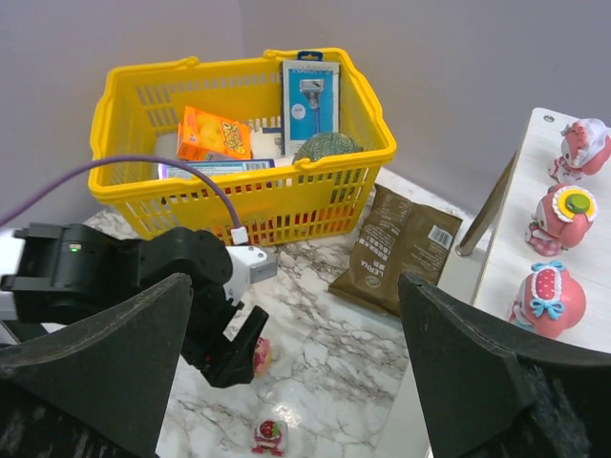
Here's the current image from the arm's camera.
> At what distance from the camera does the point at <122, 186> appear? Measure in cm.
50.1 centimeters, roughly.
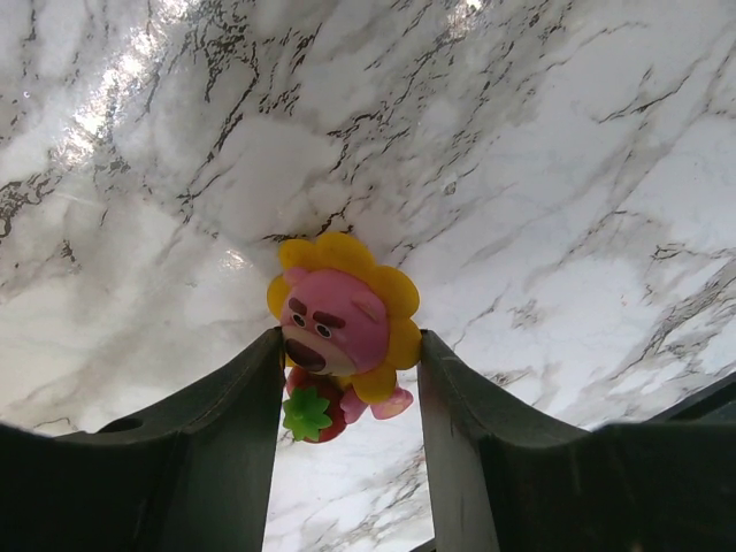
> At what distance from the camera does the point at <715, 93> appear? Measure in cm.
14.2 centimeters, roughly.
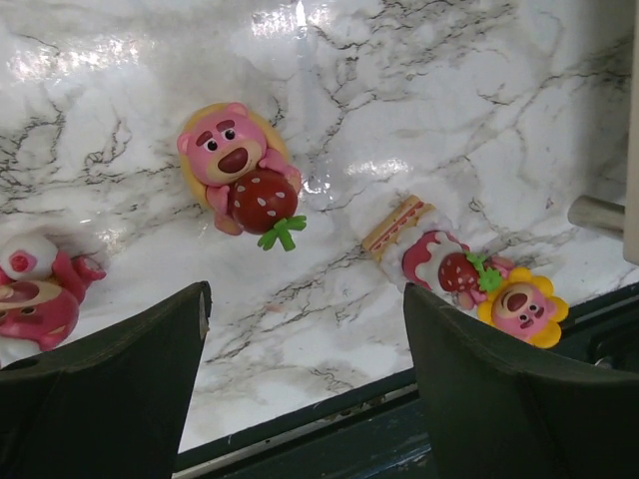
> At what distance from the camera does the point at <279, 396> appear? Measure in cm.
27.9 centimeters, roughly.
